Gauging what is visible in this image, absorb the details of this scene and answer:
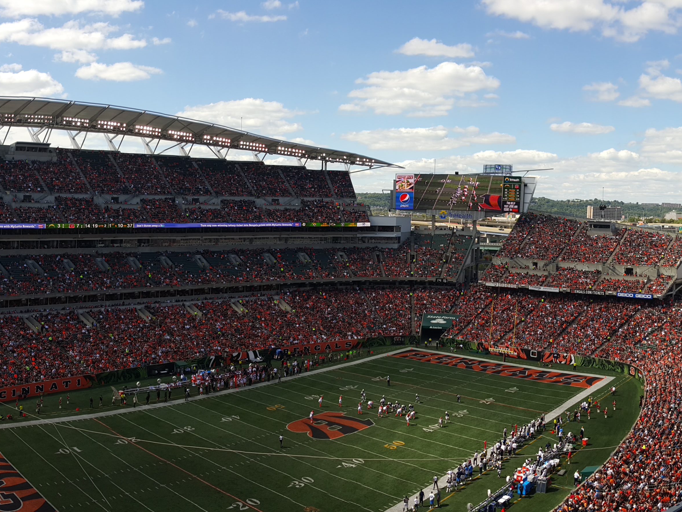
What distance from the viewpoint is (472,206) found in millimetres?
71839

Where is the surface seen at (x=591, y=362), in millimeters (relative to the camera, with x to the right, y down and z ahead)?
(15404, 6559, 49834)

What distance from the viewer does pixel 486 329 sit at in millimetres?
58110

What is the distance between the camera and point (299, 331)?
55418mm

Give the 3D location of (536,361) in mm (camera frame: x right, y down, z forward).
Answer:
(12519, 6778, 51751)

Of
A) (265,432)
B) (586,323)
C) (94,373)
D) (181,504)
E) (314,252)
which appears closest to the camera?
(181,504)

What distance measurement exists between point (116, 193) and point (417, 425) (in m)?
34.6

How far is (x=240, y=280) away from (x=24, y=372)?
67.5 ft

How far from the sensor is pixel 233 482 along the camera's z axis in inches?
1163

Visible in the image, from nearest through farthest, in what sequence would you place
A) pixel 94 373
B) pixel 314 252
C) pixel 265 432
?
pixel 265 432, pixel 94 373, pixel 314 252

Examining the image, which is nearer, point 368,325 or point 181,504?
point 181,504

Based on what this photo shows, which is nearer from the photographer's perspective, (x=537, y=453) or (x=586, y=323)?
(x=537, y=453)

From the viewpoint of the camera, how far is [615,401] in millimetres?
40541

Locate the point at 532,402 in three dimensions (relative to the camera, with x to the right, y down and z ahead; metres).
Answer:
(9.70, 7.39, 40.95)

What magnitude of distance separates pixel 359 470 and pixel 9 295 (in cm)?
2847

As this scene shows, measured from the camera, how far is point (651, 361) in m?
47.1

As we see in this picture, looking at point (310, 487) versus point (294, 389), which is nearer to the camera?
point (310, 487)

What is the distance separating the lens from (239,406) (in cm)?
4012

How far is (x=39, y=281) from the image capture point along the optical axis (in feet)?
168

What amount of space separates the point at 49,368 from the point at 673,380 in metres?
32.2

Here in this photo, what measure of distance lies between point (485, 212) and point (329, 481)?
150 ft

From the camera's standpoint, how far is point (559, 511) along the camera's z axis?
24.5m

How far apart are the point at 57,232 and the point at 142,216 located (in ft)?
21.9
